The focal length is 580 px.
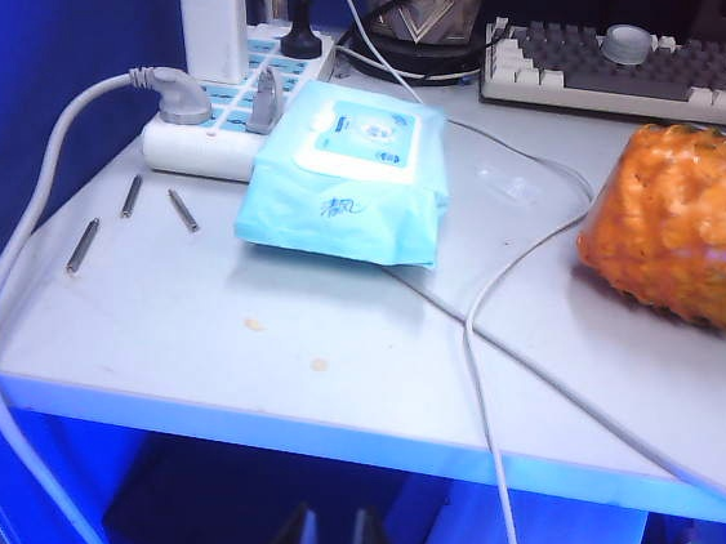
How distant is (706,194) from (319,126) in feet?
0.80

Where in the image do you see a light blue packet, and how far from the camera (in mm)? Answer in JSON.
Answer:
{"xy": [350, 177], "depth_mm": 358}

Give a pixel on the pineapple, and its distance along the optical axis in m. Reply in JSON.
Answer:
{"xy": [698, 233], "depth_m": 0.296}

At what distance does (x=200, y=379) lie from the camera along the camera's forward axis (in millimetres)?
298

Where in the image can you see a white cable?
(485, 396)

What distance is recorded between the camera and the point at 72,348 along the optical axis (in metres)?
0.31

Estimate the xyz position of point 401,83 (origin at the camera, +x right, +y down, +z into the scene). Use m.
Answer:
(0.041, -0.201, 0.625)

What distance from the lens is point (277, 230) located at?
1.126 feet

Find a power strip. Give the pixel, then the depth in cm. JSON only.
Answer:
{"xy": [215, 124], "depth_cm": 44.3}

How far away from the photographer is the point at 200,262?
0.37 metres

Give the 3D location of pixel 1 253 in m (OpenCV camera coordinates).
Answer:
(-0.218, -0.011, 0.368)

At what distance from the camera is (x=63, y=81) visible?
0.40 metres

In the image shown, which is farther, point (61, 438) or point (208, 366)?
point (61, 438)

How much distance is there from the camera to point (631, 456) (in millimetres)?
272

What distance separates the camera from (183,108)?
1.439 ft

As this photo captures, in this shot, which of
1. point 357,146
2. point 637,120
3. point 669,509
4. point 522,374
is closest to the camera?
point 669,509

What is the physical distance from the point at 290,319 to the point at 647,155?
0.22m

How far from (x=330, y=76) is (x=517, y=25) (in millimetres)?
247

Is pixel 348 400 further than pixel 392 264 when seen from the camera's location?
No

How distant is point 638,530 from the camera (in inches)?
30.59

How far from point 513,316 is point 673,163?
0.12 m
